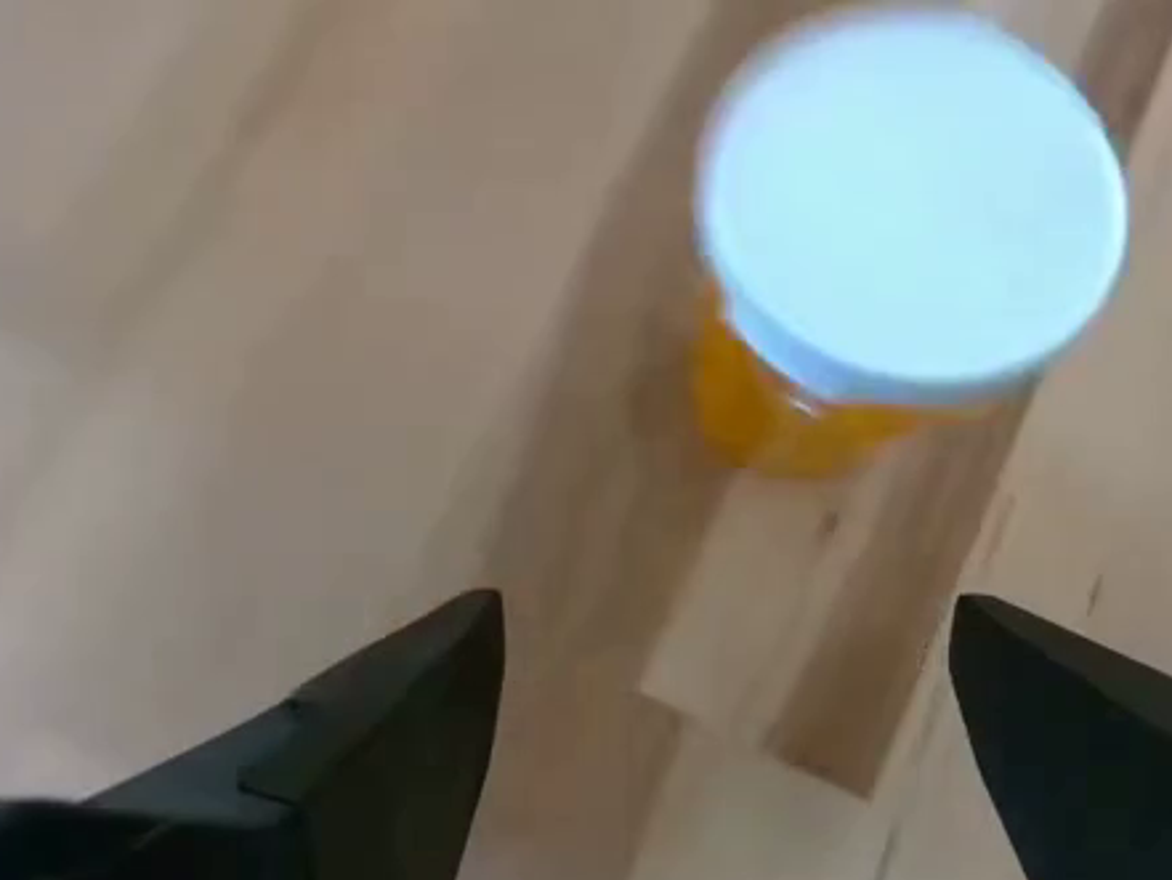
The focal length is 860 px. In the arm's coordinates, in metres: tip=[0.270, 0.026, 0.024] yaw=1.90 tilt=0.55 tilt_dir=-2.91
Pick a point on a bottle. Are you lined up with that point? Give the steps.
Bottle: pixel (912, 198)
Where the gripper would land: (712, 642)
Gap right in the picture ~ 0.013 m
Gap up in the picture ~ 0.044 m
Picture right, in the arm's axes = (cos(yaw), sin(yaw)) = (cos(1.90), sin(1.90)) = (-0.323, 0.946)
Picture up, in the arm's axes = (-sin(yaw), cos(yaw)) = (-0.946, -0.323)
Move = gap right * picture right + gap up * picture up = 0.013 * (-0.323, 0.946) + 0.044 * (-0.946, -0.323) = (-0.046, -0.002) m
Target = tip + move = (0.270, 0.026) + (-0.046, -0.002) = (0.224, 0.024) m
Length of the move = sqrt((-0.046)**2 + (-0.002)**2) = 0.046 m
Lined up (within 0.02 m)? 0.046 >= 0.02, so no
